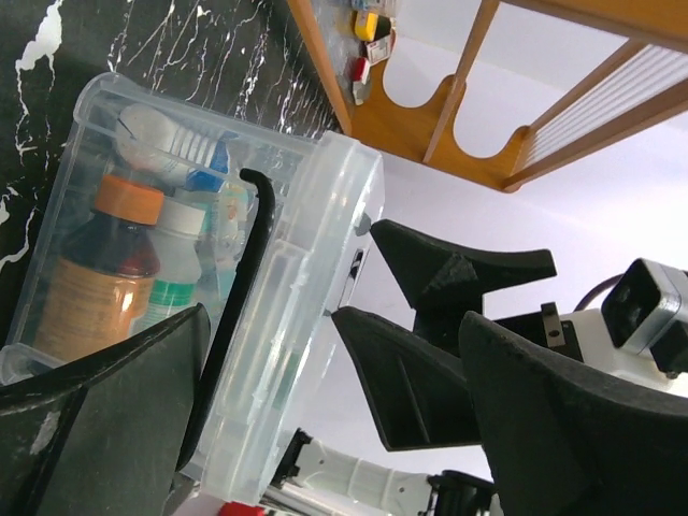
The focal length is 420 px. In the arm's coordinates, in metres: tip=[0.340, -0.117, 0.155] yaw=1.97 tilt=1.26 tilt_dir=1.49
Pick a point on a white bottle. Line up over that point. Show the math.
White bottle: at (144, 129)
Going straight down, the gripper lands at: (283, 296)
Offset right in the picture ≈ 0.048 m (as if seen from straight overhead; perspective puts the point's pixel left of the landing spot)
Offset up in the picture ≈ -0.012 m (as if seen from straight overhead; perspective puts the point's pixel above the landing spot)
Picture right, in the arm's axes = (cos(yaw), sin(yaw)) = (cos(1.97), sin(1.97)) = (-0.389, 0.921)
Picture up, in the arm's axes = (-sin(yaw), cos(yaw)) = (-0.921, -0.389)
Move = offset right × picture right + offset up × picture up = 0.048 × (-0.389, 0.921) + (-0.012) × (-0.921, -0.389) = (-0.008, 0.049) m
Target = tip + move = (0.340, -0.117) + (-0.008, 0.049) = (0.332, -0.068) m
Length of the move = √((-0.008)² + 0.049²) = 0.050 m
Already lined up (within 0.02 m)? 0.050 ≥ 0.02, so no
